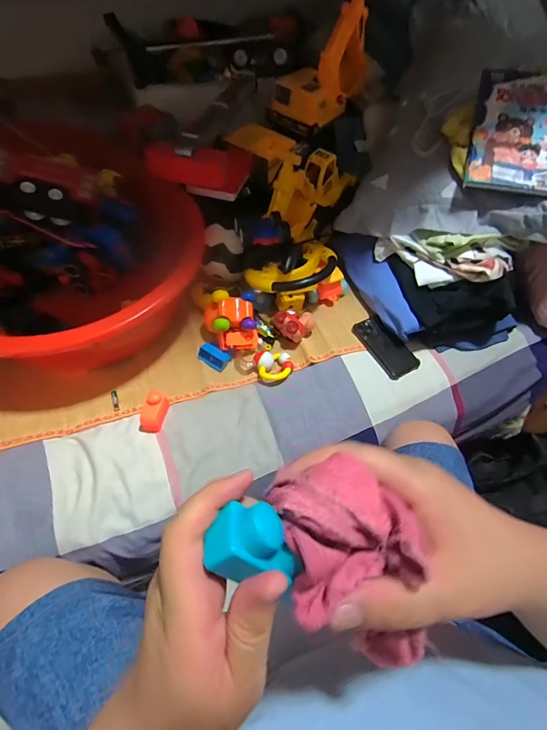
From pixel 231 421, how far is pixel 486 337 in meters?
0.55

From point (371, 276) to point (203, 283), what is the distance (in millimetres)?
374

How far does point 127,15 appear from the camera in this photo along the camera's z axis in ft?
4.50

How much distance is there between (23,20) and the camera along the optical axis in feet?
4.17

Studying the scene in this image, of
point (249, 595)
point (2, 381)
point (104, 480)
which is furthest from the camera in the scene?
point (2, 381)

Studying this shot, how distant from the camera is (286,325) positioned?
73.1cm

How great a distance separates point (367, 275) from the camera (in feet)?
2.70

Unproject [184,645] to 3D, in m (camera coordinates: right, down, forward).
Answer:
(-0.042, 0.131, 0.170)

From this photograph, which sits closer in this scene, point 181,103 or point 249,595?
point 249,595

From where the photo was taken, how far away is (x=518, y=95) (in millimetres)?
684

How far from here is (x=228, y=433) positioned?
0.66m

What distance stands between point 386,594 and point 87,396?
735 mm

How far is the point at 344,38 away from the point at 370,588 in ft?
4.21

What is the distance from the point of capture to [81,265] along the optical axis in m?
0.81

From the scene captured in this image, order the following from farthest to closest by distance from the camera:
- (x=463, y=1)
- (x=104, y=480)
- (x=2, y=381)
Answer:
(x=463, y=1), (x=2, y=381), (x=104, y=480)

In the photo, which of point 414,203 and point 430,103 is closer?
point 414,203

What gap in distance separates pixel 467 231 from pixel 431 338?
213mm

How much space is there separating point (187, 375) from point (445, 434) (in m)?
0.50

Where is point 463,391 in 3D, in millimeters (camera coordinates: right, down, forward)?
(452, 63, 864)

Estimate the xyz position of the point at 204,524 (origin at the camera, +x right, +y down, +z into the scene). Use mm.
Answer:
(-35, 80, 183)

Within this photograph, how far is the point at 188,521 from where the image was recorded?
0.592 ft

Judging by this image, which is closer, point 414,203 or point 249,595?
point 249,595

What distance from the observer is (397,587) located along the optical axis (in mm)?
179
